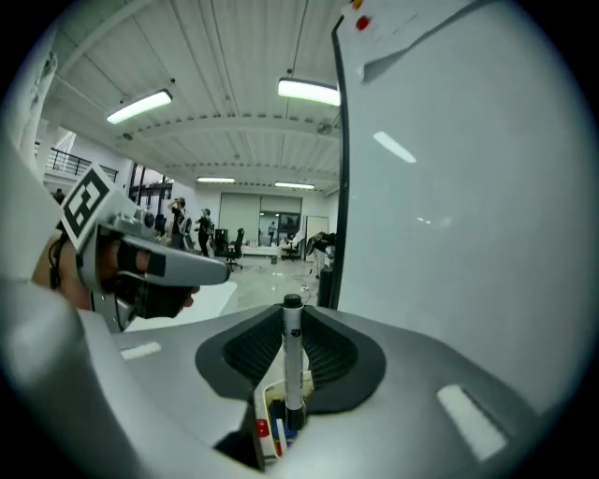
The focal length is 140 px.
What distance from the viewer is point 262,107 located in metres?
1.585

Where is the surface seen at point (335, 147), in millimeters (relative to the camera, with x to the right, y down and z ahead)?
(794, -1837, 2554)

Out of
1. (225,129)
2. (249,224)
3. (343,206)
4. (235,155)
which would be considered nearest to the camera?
(343,206)

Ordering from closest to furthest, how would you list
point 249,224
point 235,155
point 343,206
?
point 343,206
point 235,155
point 249,224

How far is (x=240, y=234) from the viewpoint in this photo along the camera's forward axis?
12.226 ft

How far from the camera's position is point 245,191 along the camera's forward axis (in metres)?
4.155

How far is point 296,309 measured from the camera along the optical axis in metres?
0.102

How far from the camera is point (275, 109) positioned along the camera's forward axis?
64.94 inches

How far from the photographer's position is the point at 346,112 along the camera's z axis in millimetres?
161

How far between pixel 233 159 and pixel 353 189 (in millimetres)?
4042

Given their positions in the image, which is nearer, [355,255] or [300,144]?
[355,255]

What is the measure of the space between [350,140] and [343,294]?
0.664 feet

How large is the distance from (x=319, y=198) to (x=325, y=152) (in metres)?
1.822

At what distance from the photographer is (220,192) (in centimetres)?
403.6

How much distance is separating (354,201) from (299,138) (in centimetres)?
288.0

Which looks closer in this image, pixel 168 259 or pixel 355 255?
pixel 168 259

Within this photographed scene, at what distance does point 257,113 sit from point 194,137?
1.516m

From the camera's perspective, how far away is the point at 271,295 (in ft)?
8.307

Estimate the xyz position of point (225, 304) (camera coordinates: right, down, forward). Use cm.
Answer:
(-63.6, 60.0, 111.0)

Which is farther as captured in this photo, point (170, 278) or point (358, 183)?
point (358, 183)

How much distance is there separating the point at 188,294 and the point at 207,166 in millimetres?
4671

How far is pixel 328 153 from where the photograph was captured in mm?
2847

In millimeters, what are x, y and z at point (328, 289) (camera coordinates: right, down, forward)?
(46, 77, 197)
